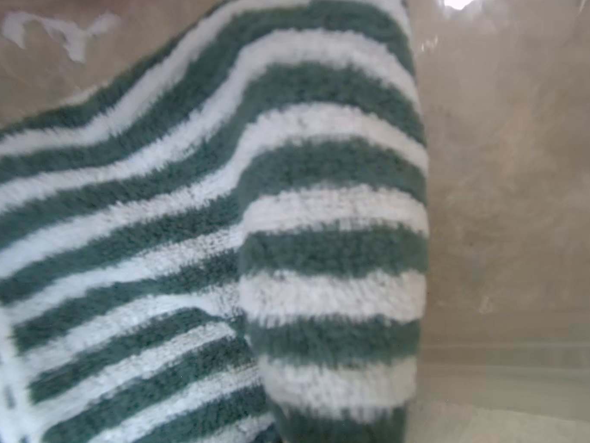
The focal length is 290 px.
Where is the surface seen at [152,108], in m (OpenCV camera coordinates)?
(-0.046, -0.035, 0.102)

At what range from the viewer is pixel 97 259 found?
11.1cm

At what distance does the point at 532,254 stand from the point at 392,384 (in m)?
0.110

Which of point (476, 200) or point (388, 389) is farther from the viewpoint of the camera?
point (476, 200)

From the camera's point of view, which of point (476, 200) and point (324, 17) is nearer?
point (324, 17)

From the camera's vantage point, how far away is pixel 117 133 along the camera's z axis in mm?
112

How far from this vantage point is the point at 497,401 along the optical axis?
0.124m

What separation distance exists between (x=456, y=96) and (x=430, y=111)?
13 millimetres

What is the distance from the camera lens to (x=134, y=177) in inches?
4.30

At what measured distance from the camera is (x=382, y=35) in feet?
0.215

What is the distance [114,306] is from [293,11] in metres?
0.106

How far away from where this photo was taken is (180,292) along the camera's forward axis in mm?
109

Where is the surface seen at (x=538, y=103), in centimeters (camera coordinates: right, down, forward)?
(11.3, -5.1, 12.0)

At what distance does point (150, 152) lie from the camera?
0.105 m

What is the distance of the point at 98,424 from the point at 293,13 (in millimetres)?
133

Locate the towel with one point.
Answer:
(235, 233)

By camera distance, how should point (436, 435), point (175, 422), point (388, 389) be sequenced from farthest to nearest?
point (436, 435), point (175, 422), point (388, 389)

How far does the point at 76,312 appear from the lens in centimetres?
11.3
